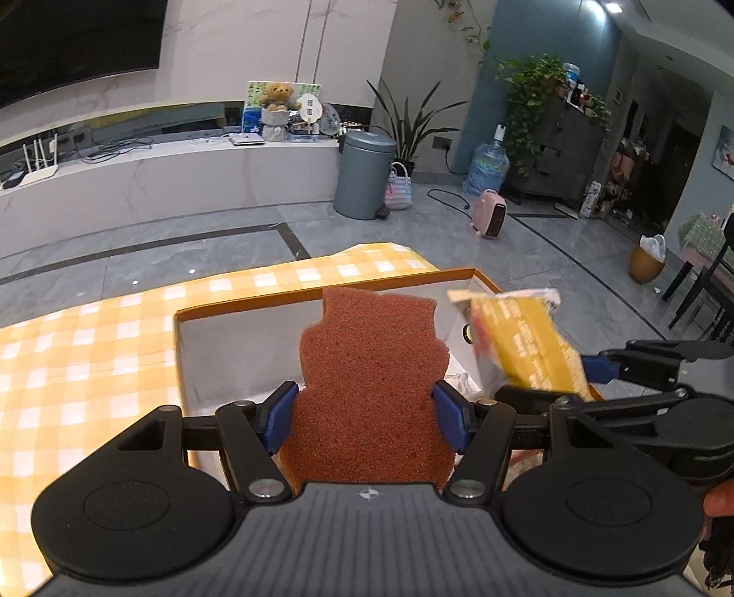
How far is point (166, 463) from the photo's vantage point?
0.201ft

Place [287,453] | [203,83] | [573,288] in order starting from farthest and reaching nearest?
1. [573,288]
2. [203,83]
3. [287,453]

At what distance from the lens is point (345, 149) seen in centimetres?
142.9

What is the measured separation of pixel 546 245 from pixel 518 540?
84.68 inches

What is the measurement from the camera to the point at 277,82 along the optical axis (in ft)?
4.46

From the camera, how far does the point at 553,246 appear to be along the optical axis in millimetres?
1894

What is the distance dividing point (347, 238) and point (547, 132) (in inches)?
71.31

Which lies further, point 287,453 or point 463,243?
point 463,243

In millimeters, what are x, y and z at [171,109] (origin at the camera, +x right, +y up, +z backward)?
(-910, 899, -1197)

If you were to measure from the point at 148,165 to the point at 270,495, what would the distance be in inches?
59.01

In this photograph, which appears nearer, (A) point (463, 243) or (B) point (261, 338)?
(B) point (261, 338)

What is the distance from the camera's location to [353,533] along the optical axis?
0.05 meters

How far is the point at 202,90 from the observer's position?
1212mm

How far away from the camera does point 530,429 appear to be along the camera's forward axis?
0.09 metres

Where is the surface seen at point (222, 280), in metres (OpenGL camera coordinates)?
(-0.184, 0.030, -0.405)

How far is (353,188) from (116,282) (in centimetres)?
107.3

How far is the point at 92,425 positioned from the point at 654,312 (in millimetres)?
2396

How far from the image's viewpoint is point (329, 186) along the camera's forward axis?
5.354 ft

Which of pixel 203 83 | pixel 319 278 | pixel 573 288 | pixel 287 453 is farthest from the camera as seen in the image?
pixel 573 288

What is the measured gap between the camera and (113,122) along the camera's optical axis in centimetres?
106.7

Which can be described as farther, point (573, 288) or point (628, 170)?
point (628, 170)

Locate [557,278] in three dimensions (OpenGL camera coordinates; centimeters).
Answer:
(94.3, 13.1, -154.5)

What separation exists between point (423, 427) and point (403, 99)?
2047 millimetres
